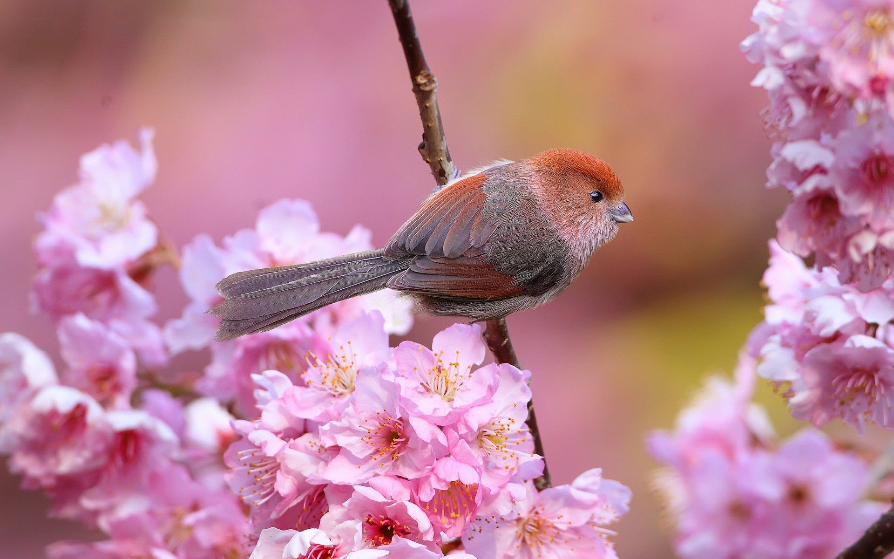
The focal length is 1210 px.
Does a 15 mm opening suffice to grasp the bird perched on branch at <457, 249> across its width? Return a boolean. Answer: false
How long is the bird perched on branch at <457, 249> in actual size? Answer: approx. 115 mm
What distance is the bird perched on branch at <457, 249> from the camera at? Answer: approx. 325 mm
